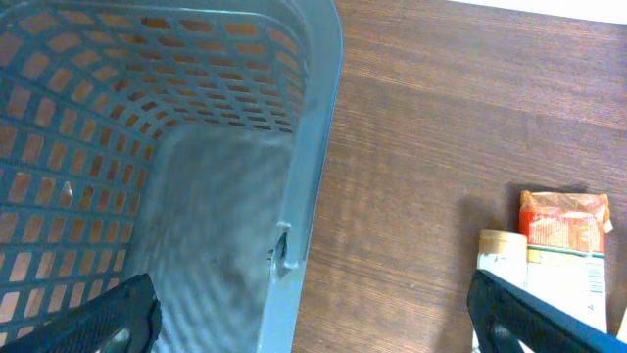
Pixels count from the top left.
**If the jaws kept going straight ahead, would they pass within 30 mm of the grey basket at pixel (305, 147)?**
yes

**Identify whether the orange snack pack at pixel (563, 221) is left or right of the gripper in the image.**
right

**Work out how far the orange snack pack at pixel (563, 221) is from the camera's viewpoint.**
about 361 mm

**Can you tell how far the grey basket at pixel (305, 147) is from the camera?**
about 149 mm

